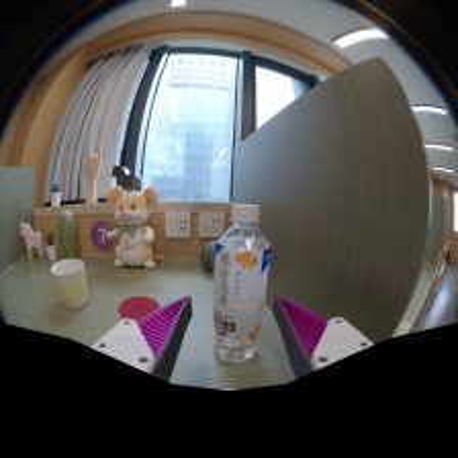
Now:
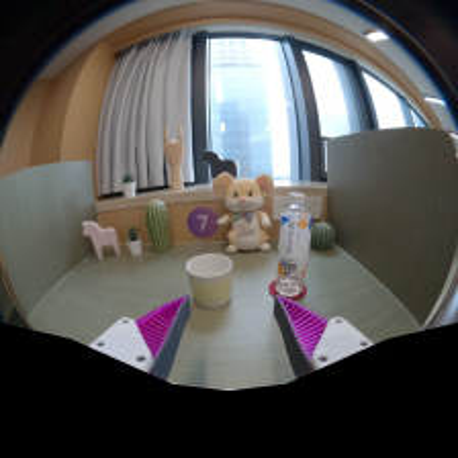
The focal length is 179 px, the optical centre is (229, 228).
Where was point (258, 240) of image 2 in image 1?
[140, 256]
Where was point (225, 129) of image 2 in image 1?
[158, 148]
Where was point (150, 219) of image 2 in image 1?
[59, 227]
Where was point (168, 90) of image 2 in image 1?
[110, 106]
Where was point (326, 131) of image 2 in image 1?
hidden
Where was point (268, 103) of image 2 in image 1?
[206, 122]
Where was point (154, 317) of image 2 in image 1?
on the gripper
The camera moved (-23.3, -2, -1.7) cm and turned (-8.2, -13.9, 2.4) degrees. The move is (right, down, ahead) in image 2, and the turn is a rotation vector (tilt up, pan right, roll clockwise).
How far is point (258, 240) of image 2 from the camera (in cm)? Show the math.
In image 1: (140, 256)
Lens distortion: too large to triangulate
Depth by eye: about 57.2 cm
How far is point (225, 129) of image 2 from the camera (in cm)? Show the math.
In image 1: (158, 148)
Lens distortion: too large to triangulate
Depth by eye: about 113.2 cm
